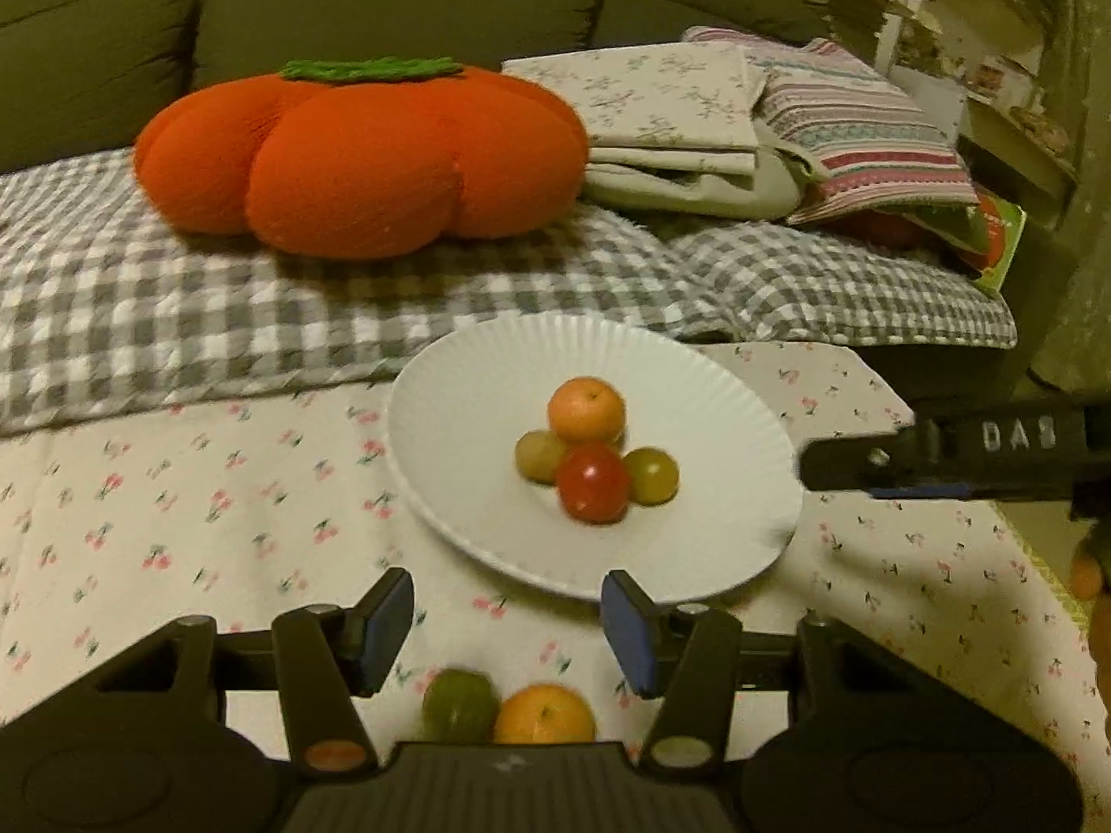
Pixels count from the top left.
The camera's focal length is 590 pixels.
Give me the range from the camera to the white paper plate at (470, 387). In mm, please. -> Close to 322mm.
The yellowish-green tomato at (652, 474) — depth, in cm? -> Around 28.8cm.
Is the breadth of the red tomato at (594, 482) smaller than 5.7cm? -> yes
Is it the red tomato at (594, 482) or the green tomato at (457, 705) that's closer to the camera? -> The green tomato is closer to the camera.
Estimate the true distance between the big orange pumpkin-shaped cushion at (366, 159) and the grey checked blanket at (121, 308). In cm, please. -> I'd say 17.5cm.
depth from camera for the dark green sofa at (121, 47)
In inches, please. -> Maybe 20.9in.
